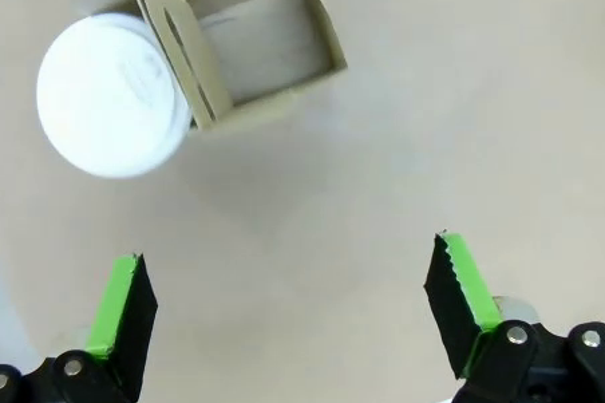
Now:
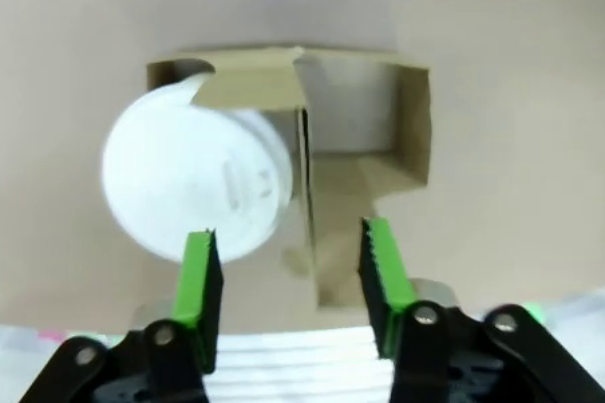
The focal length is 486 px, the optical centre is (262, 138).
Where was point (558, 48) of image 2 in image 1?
out of view
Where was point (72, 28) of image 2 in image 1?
[394, 146]
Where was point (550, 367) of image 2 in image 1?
on the gripper
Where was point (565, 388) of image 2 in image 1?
on the gripper
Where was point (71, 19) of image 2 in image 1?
[391, 138]
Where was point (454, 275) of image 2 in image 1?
out of view
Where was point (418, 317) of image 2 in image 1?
on the gripper
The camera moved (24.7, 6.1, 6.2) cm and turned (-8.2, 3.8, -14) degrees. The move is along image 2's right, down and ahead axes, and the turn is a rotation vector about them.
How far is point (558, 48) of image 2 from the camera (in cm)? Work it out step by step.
Match in image 1: out of view, so can't triangulate
Depth ≈ 36.6 cm
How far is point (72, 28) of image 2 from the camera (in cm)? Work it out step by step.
Match in image 1: (394, 146)
Lens distortion: too large to triangulate
Depth ≈ 37.0 cm
